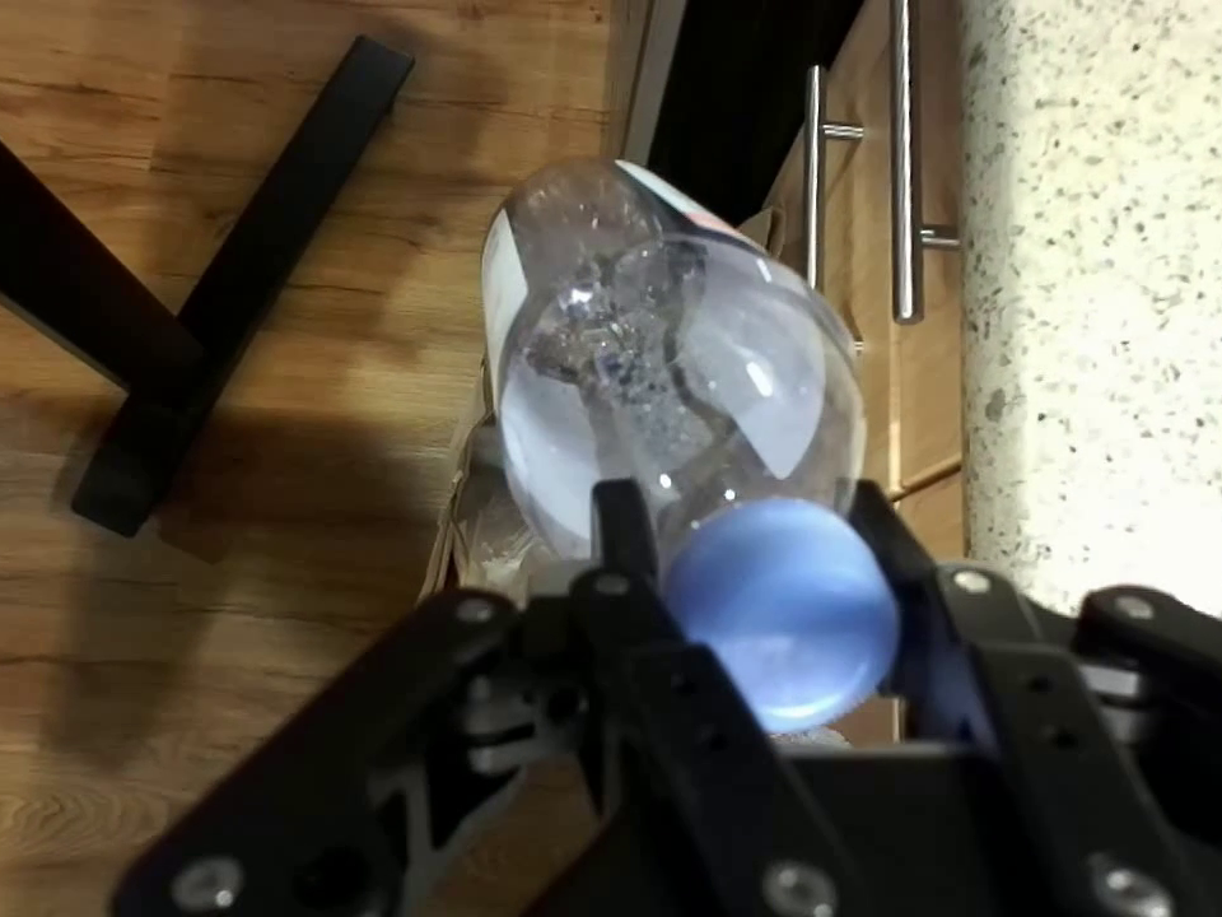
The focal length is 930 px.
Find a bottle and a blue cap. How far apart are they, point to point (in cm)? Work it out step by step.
Bottle: at (674, 380), depth: about 17.8 cm
Blue cap: at (775, 590), depth: about 13.5 cm
Offset across the image: about 3.6 cm
Depth offset = 17.8 - 13.5 = 4.3 cm
Distance = sqrt(offset across the image^2 + depth offset^2) = sqrt(3.6^2 + 4.3^2) = 5.6 cm
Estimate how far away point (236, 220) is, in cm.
117.2
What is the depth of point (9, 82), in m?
1.195
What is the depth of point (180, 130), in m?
1.194
